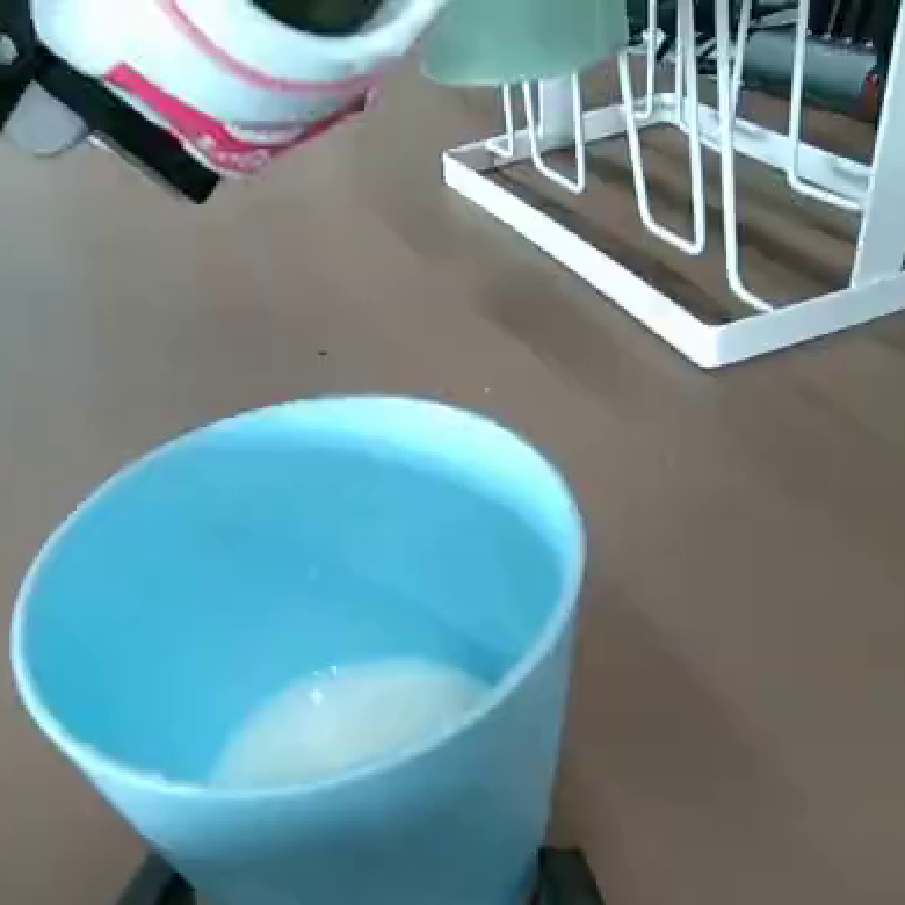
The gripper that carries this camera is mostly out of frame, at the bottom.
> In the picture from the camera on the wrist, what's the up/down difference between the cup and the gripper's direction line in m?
Up 0.03 meters.
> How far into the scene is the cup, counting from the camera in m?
0.17 meters.
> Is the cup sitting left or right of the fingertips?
Left.
